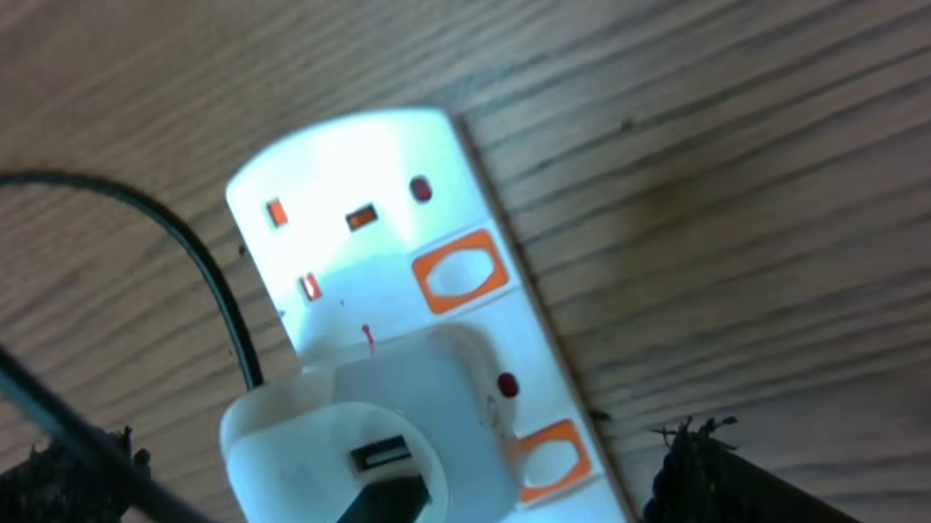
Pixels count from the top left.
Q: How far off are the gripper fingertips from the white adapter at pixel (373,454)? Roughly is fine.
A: 2 centimetres
